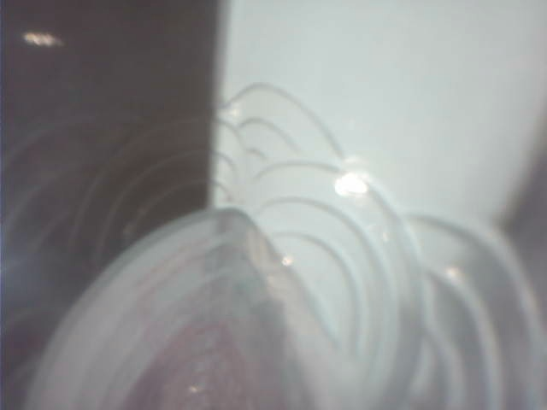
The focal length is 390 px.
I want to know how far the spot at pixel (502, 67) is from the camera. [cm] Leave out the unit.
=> 16.5
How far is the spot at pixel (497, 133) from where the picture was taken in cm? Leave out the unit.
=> 17.1
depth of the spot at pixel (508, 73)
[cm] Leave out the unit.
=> 16.2
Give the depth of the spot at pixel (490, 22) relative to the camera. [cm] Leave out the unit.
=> 16.7
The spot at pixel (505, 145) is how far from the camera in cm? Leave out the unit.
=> 16.8
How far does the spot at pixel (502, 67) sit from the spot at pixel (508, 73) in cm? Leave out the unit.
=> 0.4
